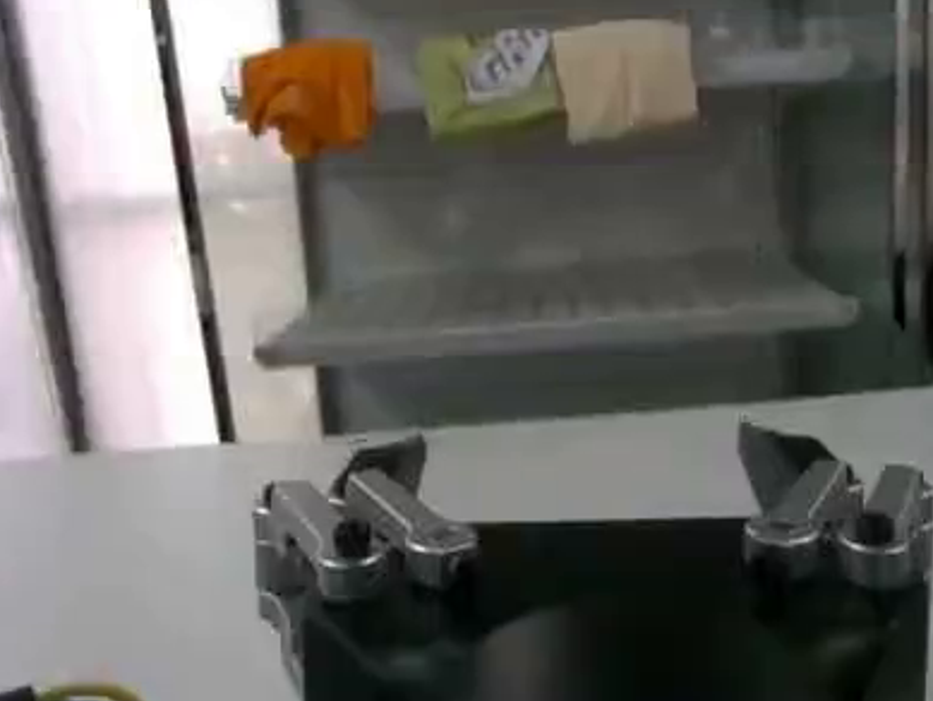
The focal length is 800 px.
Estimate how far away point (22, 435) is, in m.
1.90
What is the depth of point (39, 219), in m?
1.78
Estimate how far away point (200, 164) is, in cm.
107.0
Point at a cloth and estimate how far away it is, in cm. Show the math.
Location: (620, 58)
Endpoints: (563, 86), (691, 69)
Size in the image = sqrt((691 - 563)^2 + (86 - 69)^2) = 129 px
Physical size ≈ 18.3 cm
Distance from the camera = focal length * physical size / size in the image = 800 * 18.3 / 129 = 113.5 cm
